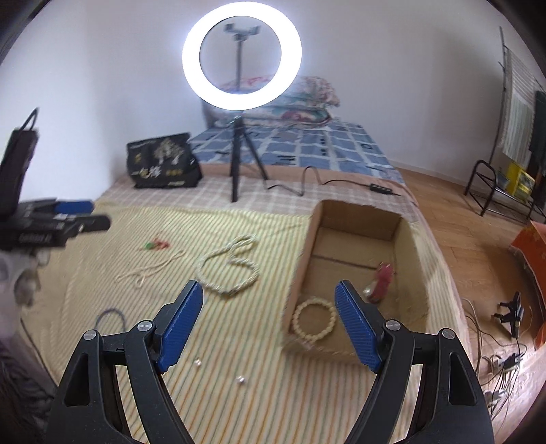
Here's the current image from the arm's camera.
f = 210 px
For the log: distance between the spot at (253, 113) and the cardboard box at (307, 246)? No need to be exact. -> 105 centimetres.
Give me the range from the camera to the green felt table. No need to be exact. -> This photo doesn't show any green felt table.
Camera-to-spot at (236, 290) range? No need to be exact. -> 29 centimetres.
Estimate depth: the spot at (176, 381). No need to be exact. -> 19 centimetres.
